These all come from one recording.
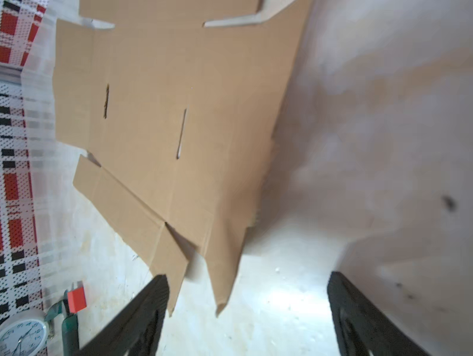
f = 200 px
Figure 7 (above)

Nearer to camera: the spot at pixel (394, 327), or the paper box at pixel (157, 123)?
the spot at pixel (394, 327)

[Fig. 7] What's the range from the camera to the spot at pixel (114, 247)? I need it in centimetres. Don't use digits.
twenty-six centimetres

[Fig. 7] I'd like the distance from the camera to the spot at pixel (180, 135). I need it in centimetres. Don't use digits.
sixteen centimetres

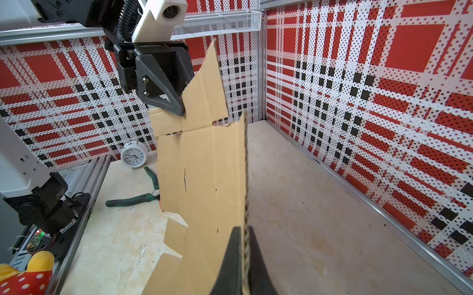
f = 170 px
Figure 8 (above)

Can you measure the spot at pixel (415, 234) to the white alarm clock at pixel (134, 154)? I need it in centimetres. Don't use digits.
eighty-five centimetres

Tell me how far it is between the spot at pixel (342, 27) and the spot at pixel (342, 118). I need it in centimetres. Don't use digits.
twenty-two centimetres

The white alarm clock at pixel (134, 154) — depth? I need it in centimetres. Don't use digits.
sixty-one centimetres

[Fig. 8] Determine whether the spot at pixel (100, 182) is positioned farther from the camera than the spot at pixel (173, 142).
yes

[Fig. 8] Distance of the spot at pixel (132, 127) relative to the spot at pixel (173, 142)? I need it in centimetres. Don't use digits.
sixty centimetres

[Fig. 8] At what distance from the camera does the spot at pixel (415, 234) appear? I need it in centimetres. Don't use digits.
thirty-nine centimetres

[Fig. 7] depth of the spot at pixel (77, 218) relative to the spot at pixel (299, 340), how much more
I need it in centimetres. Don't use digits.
twenty-two centimetres

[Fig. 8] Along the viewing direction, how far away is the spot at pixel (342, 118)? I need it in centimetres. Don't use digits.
fifty centimetres

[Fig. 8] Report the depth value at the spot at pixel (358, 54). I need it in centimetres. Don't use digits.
forty centimetres

